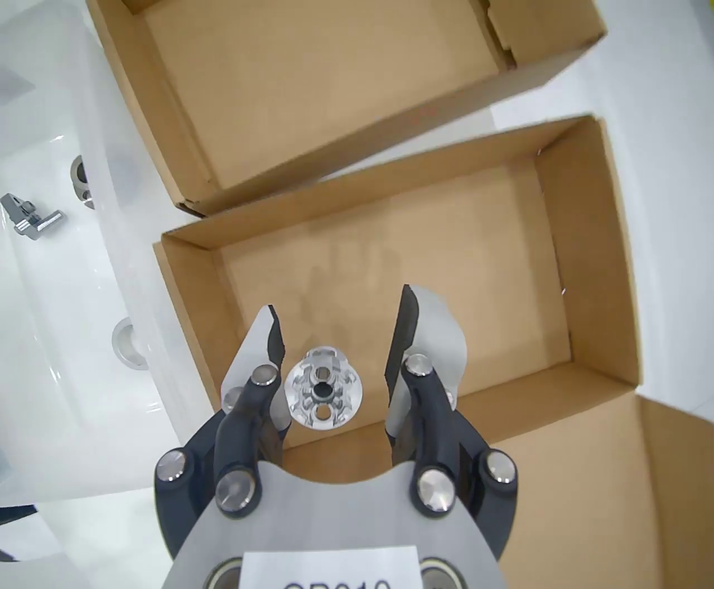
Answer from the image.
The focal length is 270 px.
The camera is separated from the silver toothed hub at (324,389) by 193 millimetres.
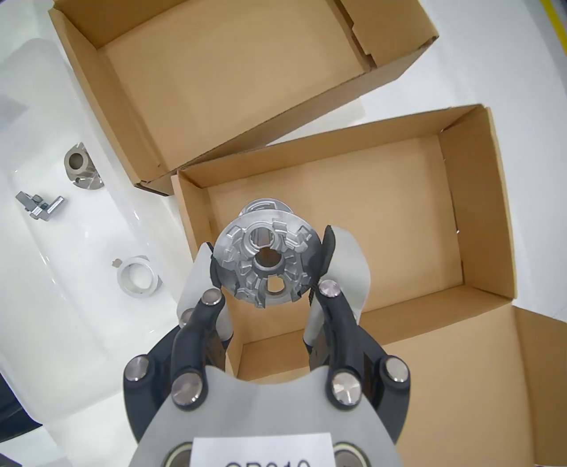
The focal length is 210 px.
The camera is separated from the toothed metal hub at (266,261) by 111 millimetres.
